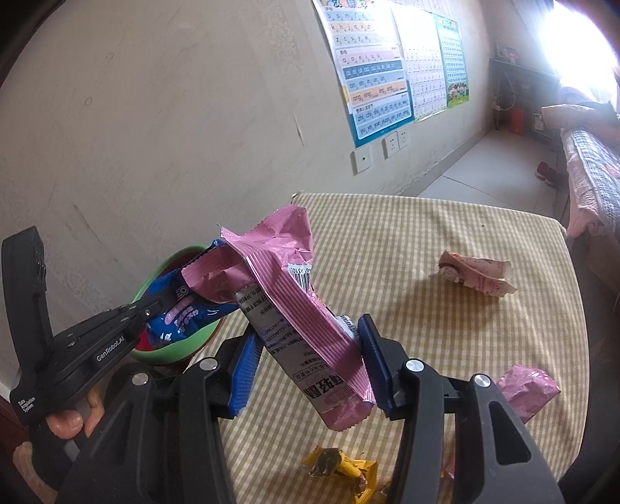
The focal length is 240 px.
Input: Need depth of the surface at [240, 285] from the camera.
Options: 16.3 cm | 9.9 cm | 6.0 cm
Output: 9.9 cm
Input: Need depth of the surface at [456, 225] from the camera.
Options: 299.6 cm | 68.3 cm | 32.6 cm | 143.0 cm
Output: 32.6 cm
Input: Need depth of the surface at [496, 286] from the camera.
Options: 2.3 cm | 4.8 cm | 21.9 cm | 10.3 cm
Output: 21.9 cm
Input: Need depth of the surface at [192, 218] from the camera.
Options: 53.8 cm | 36.3 cm | 24.4 cm
Output: 53.8 cm
Input: Need depth of the surface at [417, 81] from the camera.
Options: 50.4 cm | 73.2 cm
Output: 73.2 cm
Input: Need depth of the surface at [273, 191] from the camera.
Options: 32.5 cm | 64.3 cm
Output: 64.3 cm
Input: From this vantage point, how far off is the surface at [276, 89]?
Options: 48.7 cm | 95.1 cm | 25.0 cm | 185.8 cm
Output: 48.7 cm
